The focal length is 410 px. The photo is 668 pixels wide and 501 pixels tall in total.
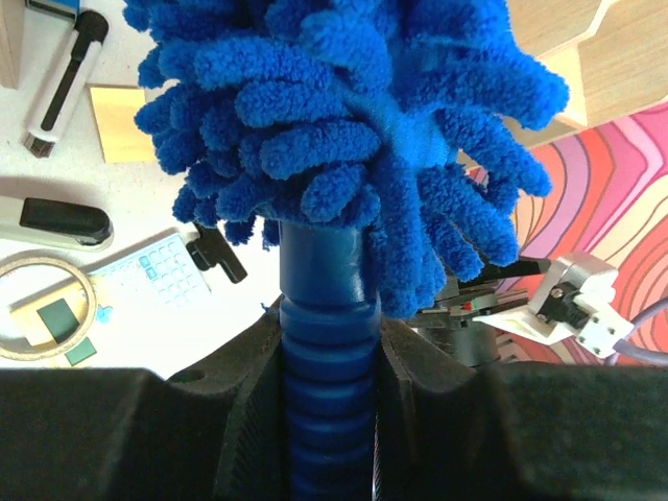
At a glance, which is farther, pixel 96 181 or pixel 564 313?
pixel 96 181

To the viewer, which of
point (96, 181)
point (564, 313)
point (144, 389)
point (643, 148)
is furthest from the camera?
point (643, 148)

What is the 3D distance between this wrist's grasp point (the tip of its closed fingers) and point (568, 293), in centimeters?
15.4

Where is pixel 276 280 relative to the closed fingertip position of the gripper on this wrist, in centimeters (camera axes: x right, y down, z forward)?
(-7.0, 1.9, 36.0)

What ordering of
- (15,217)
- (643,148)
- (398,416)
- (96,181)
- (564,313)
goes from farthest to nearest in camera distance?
(643,148) → (96,181) → (15,217) → (564,313) → (398,416)

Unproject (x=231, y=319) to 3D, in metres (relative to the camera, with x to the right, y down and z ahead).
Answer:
(-0.119, 0.080, 0.471)

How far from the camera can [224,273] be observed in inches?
18.61

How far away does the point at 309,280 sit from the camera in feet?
0.308

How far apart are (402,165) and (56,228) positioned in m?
0.360

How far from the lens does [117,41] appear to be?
1.440 ft

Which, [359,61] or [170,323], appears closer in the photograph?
[359,61]

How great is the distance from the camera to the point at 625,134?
22.33 inches

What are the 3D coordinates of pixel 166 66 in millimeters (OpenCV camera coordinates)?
(-33, -36, 80)

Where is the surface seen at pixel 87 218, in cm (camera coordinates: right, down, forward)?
(-21.4, -2.7, 35.2)

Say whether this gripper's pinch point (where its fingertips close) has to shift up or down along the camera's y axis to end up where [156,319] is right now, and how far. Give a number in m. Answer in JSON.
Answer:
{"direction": "down", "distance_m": 0.053}

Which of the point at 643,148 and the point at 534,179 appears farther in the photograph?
the point at 643,148

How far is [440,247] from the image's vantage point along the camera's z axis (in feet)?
0.288

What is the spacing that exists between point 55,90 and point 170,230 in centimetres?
17.0

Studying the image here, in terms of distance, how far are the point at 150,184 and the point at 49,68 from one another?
0.466 feet

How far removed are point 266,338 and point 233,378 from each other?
2.5 centimetres

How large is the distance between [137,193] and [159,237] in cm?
5.1

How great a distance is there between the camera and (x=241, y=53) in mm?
71

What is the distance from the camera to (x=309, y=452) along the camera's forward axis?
98 millimetres

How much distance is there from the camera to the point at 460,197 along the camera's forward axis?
83 millimetres

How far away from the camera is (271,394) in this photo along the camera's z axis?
89 mm

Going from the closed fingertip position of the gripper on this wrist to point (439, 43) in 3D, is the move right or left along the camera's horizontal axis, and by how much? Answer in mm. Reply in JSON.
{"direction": "right", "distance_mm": 22}
